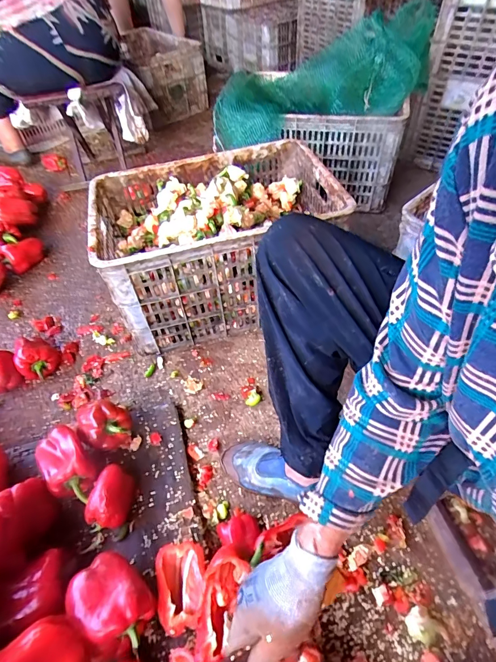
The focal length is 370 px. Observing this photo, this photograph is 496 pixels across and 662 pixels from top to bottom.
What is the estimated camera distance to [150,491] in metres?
0.671

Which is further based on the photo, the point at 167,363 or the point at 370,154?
the point at 370,154

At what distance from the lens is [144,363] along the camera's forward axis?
2.898 ft

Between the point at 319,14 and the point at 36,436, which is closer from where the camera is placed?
the point at 36,436

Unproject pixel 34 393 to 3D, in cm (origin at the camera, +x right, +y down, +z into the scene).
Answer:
(-49.3, 14.3, 85.6)

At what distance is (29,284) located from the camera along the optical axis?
1.134 metres

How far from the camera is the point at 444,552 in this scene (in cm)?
59.9

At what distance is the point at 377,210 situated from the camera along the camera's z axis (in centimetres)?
118.5

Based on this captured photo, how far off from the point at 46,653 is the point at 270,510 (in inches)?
14.02

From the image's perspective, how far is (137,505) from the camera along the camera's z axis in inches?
25.79

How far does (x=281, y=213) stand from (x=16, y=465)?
81.7cm

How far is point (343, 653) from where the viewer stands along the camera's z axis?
526mm

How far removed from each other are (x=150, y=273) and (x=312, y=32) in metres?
1.122

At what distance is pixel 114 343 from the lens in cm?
93.4

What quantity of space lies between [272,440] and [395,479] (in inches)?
15.42

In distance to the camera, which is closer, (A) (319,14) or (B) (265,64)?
(A) (319,14)

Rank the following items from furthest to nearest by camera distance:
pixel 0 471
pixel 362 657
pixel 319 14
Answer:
pixel 319 14, pixel 0 471, pixel 362 657

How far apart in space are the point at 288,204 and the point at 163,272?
1.346 feet

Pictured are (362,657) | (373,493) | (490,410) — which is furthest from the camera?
(362,657)

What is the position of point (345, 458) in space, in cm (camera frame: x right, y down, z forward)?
(10.0, 13.0, 37.9)

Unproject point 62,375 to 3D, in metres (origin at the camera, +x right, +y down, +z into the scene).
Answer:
(-0.442, 0.106, 0.883)

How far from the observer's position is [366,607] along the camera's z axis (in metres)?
0.557

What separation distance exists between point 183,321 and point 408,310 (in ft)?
1.851
